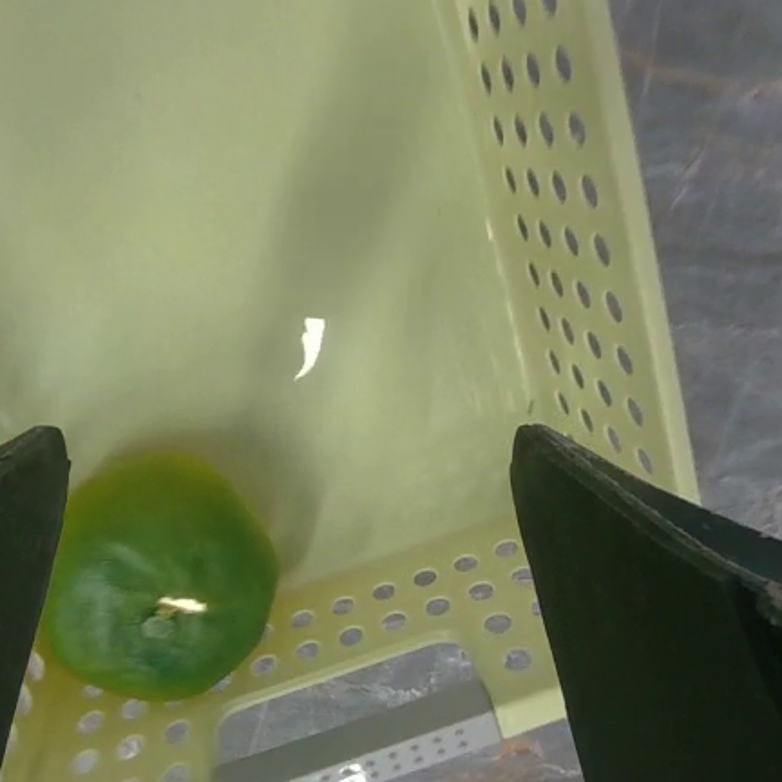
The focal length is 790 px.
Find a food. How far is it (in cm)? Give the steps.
Pixel: (163, 578)
Opposite edges: (138, 697), (192, 457)
Size in pixels = sqrt((192 - 138)^2 + (697 - 457)^2) = 246 px
True size: about 7.1 cm
Distance from the camera = focal length * true size / size in pixels = 790 * 7.1 / 246 = 22.8 cm
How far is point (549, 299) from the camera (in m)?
0.238
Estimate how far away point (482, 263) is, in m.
0.259
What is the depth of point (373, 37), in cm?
23.5
